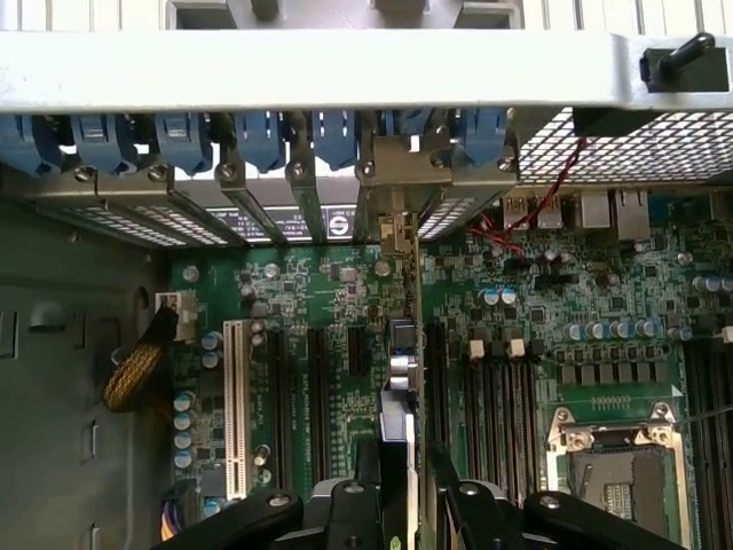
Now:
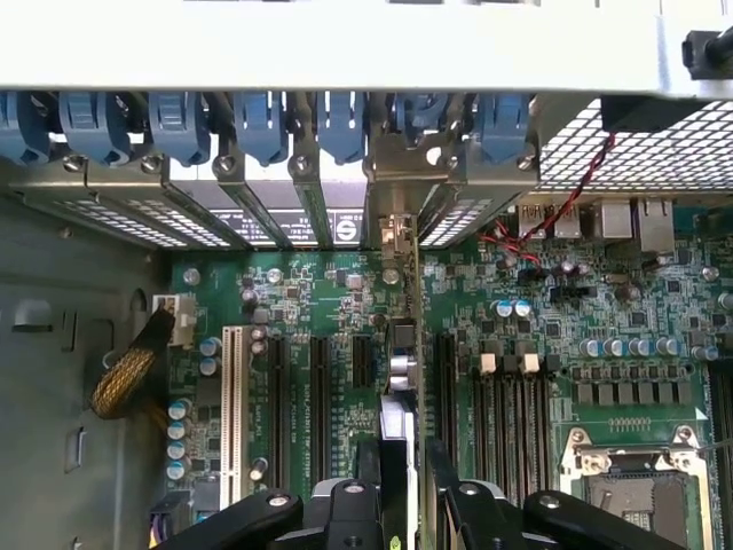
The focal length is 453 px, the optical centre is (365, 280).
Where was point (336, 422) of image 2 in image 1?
[334, 408]
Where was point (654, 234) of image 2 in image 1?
[631, 223]
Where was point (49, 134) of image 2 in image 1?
[61, 147]
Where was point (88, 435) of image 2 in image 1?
[101, 428]
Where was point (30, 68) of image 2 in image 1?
[54, 95]
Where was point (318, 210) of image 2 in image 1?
[314, 211]
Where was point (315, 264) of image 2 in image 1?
[310, 258]
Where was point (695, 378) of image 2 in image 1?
[671, 358]
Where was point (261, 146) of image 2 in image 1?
[261, 155]
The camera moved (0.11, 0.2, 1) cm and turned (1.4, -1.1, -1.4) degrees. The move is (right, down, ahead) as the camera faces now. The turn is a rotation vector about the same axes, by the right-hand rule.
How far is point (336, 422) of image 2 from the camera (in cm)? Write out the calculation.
Same point in image 1: (334, 408)
Lens distortion: small
With the camera's turn undone = (334, 408) rotated by (-1.4, 1.1, 1.4) degrees = (339, 419)
Disparity in x = 339 - 336 = 3 px, too small to triangulate
Depth by eye ≈ 22.2 cm
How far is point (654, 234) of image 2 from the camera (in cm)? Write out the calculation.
Same point in image 1: (631, 223)
Lens distortion: small
With the camera's turn undone = (631, 223) rotated by (-1.4, 1.1, 1.4) degrees = (643, 240)
Disparity in x = 643 - 654 = -11 px
Pixels from centre = 643 - 365 = 278 px
Depth = (focal length · move right - pixels from centre · move ahead) / disparity = (453 · 0.11 - 278 · 1) / (-11) = (49.83 - 278) / (-11) = -228.17 / (-11) = 20.7 cm
